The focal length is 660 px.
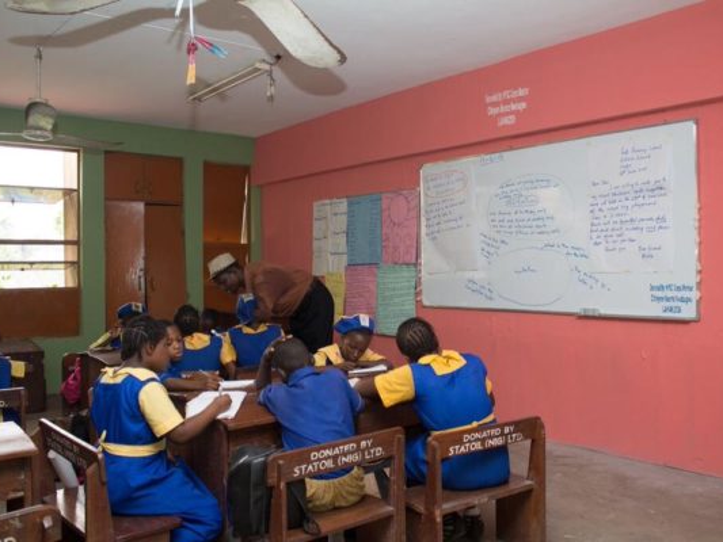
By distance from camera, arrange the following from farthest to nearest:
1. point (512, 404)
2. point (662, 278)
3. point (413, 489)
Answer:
point (512, 404), point (662, 278), point (413, 489)

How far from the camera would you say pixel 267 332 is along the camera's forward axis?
169 inches

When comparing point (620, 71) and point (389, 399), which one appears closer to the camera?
point (389, 399)

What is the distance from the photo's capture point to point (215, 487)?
2515mm

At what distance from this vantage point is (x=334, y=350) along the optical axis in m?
3.60

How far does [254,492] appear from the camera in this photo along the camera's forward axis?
204 cm

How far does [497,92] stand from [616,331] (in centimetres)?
182

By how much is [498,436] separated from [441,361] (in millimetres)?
373

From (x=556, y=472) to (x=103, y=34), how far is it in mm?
3833

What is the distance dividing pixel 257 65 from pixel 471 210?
1.82 meters

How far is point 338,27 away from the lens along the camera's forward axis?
158 inches

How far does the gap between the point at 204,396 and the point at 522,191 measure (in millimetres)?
2744

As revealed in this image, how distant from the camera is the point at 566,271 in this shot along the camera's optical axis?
4.25 m

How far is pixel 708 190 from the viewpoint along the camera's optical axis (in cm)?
363

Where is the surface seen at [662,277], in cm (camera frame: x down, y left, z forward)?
(4, -173, 379)

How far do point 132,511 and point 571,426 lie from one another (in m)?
3.03

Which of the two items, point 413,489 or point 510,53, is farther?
point 510,53

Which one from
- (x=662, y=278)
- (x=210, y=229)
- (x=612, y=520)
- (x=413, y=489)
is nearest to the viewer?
(x=413, y=489)

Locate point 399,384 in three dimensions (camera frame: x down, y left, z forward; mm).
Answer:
(425, -143, 2484)

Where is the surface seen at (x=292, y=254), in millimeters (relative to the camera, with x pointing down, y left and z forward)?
(-177, 721, 6897)

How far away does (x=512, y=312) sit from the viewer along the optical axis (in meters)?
4.62

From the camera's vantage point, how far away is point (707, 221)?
3.64 m

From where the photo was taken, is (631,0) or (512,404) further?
(512,404)
